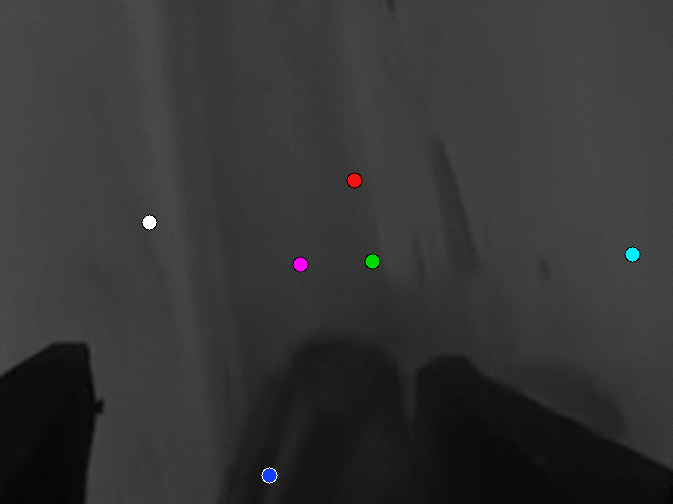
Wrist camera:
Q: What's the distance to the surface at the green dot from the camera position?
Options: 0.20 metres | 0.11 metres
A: 0.20 metres
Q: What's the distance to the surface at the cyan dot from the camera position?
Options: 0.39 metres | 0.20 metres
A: 0.20 metres
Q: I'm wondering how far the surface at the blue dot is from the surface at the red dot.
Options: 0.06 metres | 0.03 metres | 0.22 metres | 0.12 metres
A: 0.06 metres
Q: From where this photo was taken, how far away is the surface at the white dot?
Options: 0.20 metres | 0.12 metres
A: 0.20 metres
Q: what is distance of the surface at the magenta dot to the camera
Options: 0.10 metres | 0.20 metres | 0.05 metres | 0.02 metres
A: 0.20 metres
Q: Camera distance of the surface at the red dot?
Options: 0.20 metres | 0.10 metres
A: 0.20 metres
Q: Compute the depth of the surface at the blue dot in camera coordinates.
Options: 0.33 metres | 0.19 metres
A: 0.19 metres
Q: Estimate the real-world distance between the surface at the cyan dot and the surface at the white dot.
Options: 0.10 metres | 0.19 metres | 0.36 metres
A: 0.10 metres
